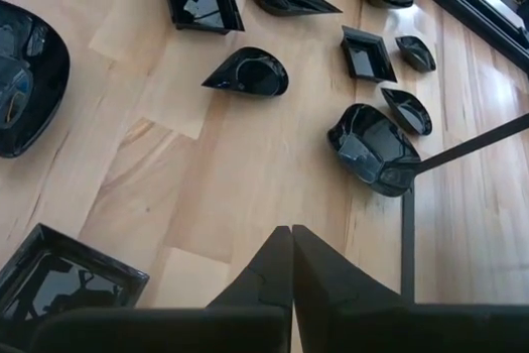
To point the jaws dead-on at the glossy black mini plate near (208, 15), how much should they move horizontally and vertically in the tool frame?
The in-plane displacement from the gripper axis to the glossy black mini plate near (208, 15) amounts to 5.5 cm to the left and 9.3 cm up.

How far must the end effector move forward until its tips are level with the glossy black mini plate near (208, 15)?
Around 21.0 cm to go.

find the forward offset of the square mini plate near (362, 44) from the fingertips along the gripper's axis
The square mini plate near (362, 44) is 29.5 cm ahead.

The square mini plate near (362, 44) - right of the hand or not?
Yes.

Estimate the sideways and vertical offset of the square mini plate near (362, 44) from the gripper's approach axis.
To line the gripper up with the square mini plate near (362, 44) in its own frame, it should move 10.1 cm to the right and 7.4 cm up.

